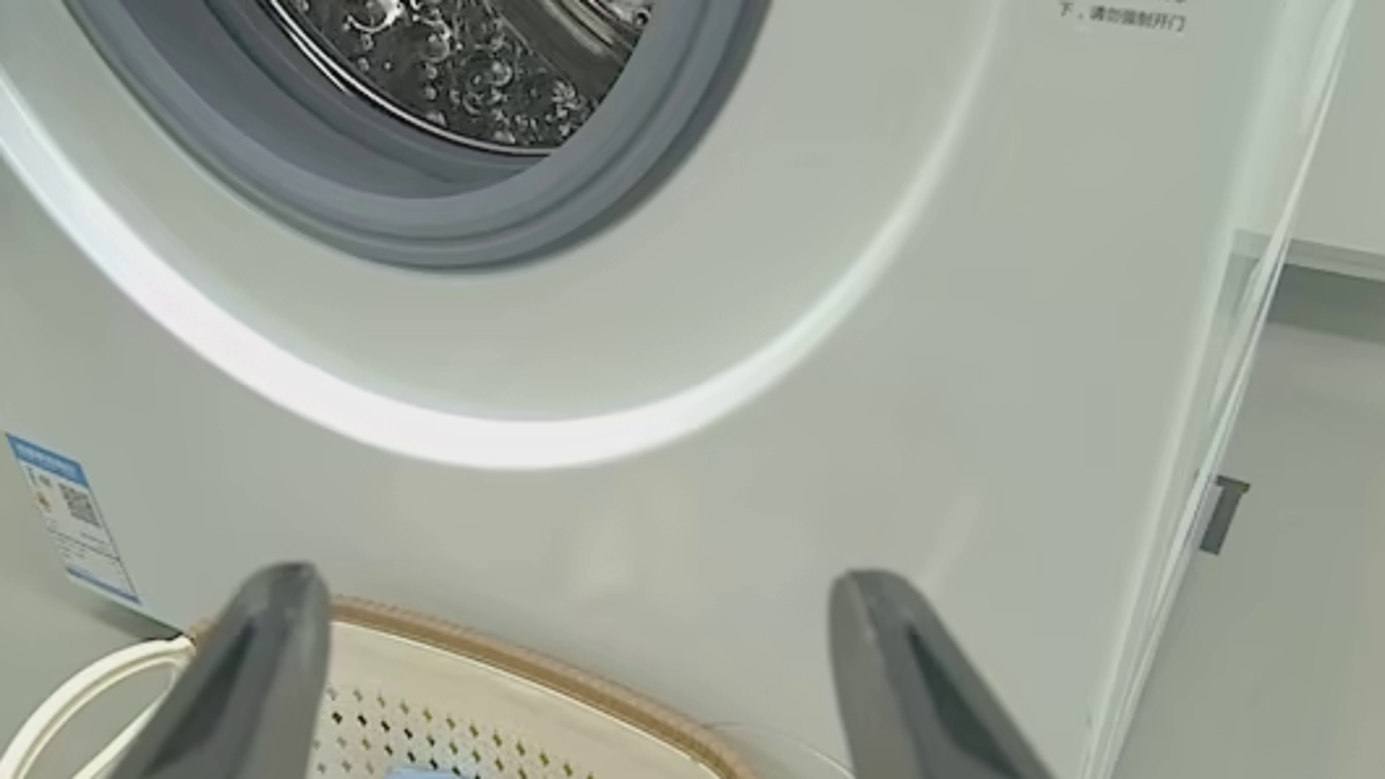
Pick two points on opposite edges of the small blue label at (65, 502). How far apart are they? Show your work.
Real size ≈ 10.8 cm
Endpoints: (34, 443), (120, 605)
Apparent size = sqrt((120 - 34)^2 + (605 - 443)^2) = 183 px
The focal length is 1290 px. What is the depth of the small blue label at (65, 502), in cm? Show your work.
Depth = focal length * real size / apparent size = 1290 * 10.8 / 183 = 76.1 cm
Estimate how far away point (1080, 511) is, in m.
0.371
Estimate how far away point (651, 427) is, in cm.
44.4
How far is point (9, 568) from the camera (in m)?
0.823
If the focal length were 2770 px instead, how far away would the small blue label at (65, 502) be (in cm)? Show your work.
Depth = focal length * real size / apparent size = 2770 * 10.8 / 183 = 163.5 cm
